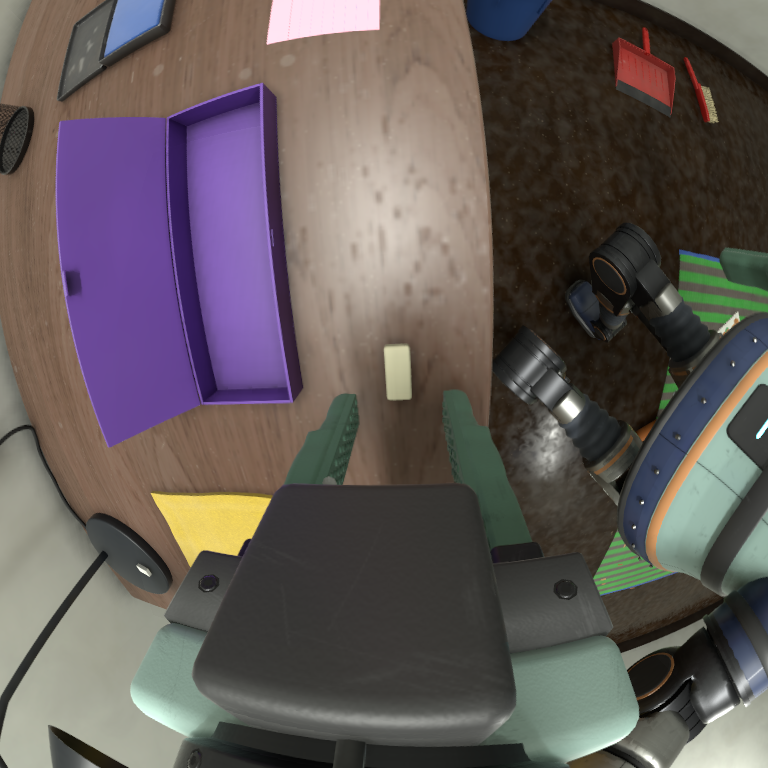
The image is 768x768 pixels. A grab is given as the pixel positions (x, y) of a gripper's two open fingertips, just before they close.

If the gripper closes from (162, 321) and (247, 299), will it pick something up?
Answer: No

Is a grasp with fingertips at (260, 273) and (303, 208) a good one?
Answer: No

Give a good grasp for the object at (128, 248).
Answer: [[245, 247], [319, 234]]

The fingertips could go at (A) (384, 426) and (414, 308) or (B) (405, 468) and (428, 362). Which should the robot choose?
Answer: A

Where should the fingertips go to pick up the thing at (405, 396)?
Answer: [[368, 372], [428, 368]]

